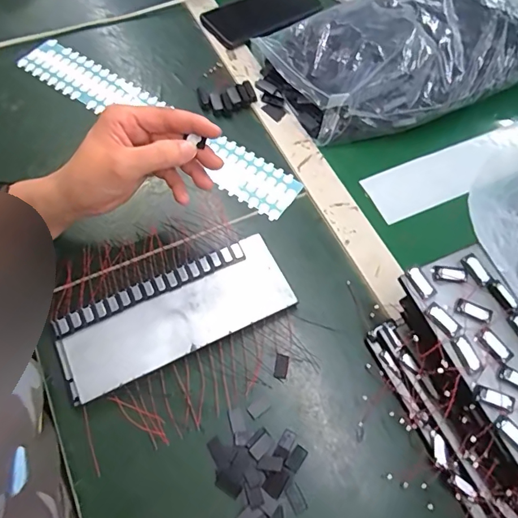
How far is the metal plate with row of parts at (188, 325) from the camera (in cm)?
39.4
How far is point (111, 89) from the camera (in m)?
0.506
